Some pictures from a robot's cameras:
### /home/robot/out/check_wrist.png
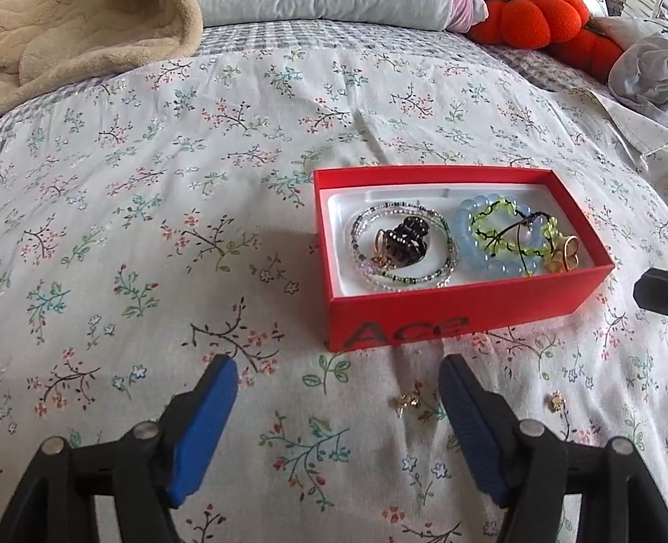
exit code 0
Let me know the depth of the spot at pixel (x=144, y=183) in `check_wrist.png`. 0.271 m
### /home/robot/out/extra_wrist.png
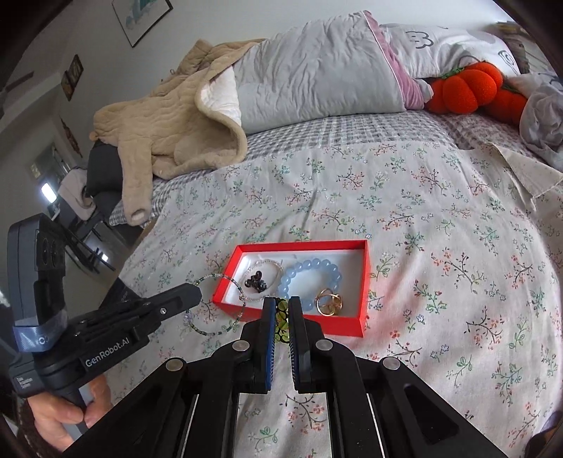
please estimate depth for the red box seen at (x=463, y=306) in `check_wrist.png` 0.166 m
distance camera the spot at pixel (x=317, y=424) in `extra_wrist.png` 0.162 m
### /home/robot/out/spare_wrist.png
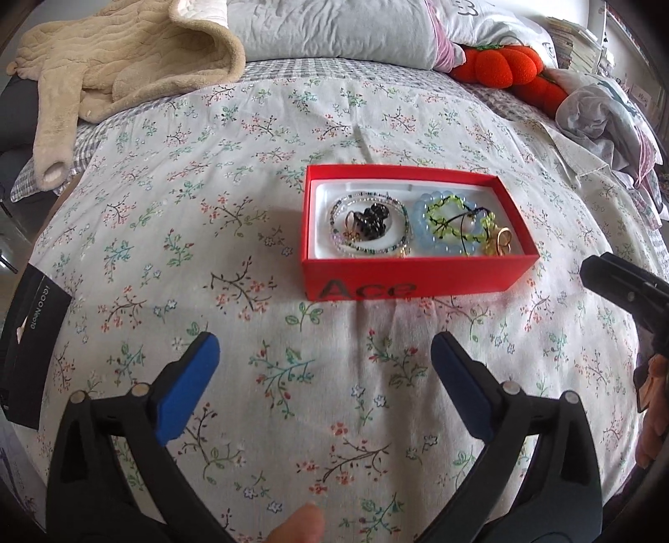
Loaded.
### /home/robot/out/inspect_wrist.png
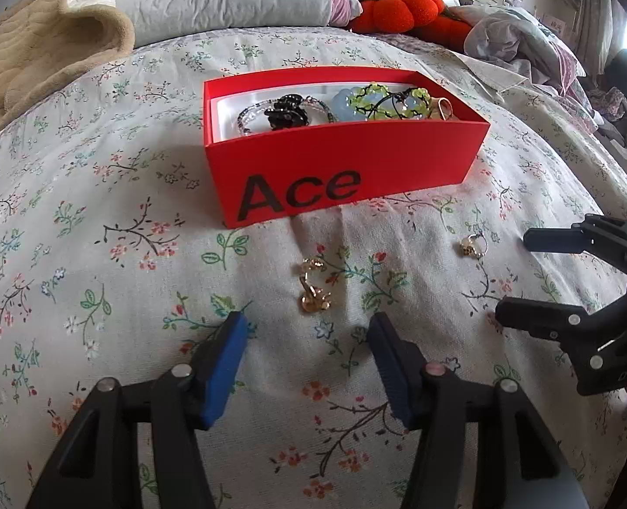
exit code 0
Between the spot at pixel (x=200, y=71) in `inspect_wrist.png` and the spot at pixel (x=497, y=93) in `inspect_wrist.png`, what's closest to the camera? the spot at pixel (x=200, y=71) in `inspect_wrist.png`
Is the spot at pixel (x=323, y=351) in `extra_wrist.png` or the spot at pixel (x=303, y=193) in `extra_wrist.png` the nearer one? the spot at pixel (x=323, y=351) in `extra_wrist.png`
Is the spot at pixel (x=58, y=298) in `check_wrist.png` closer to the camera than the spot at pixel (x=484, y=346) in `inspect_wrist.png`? no
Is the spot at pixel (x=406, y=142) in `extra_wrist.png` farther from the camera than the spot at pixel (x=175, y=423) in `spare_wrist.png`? yes
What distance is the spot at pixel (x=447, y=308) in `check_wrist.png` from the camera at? 0.166 m
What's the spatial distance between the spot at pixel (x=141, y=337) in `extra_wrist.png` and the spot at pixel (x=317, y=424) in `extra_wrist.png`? 0.181 m
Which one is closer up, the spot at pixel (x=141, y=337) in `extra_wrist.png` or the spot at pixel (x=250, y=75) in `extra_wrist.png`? the spot at pixel (x=141, y=337) in `extra_wrist.png`
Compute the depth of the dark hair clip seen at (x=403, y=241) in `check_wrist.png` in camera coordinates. 0.178 m
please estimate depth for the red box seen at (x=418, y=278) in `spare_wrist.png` 0.164 m
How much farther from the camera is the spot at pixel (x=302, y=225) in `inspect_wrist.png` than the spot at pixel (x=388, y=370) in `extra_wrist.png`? 0.089 m
